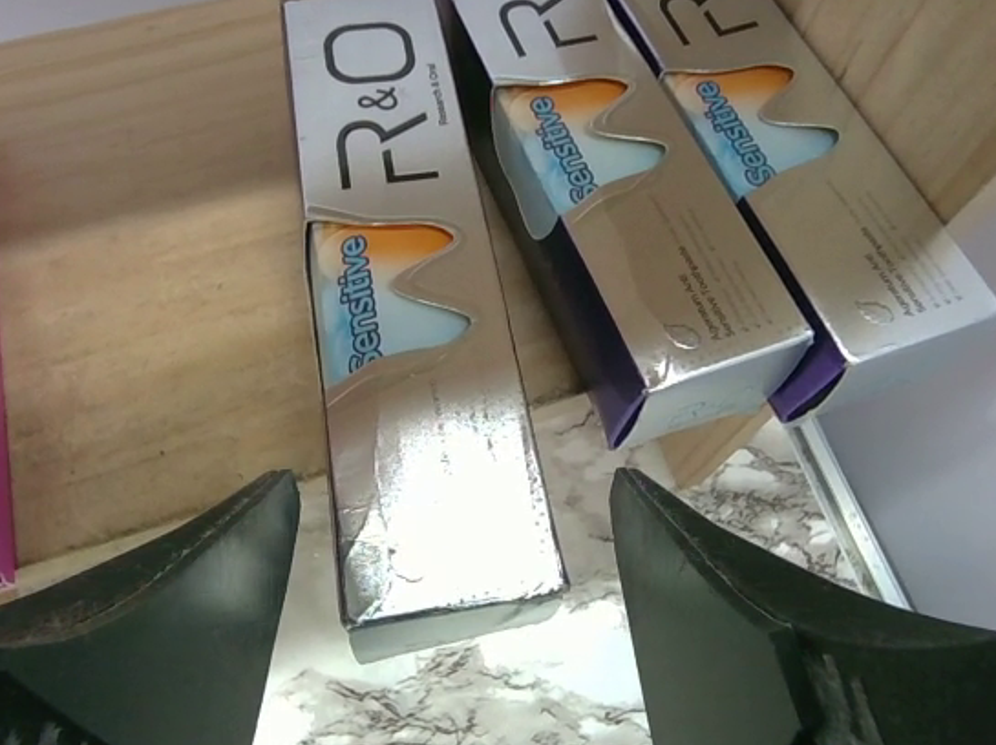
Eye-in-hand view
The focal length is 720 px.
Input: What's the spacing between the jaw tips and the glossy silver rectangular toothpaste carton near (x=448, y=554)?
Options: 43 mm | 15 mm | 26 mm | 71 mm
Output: 15 mm
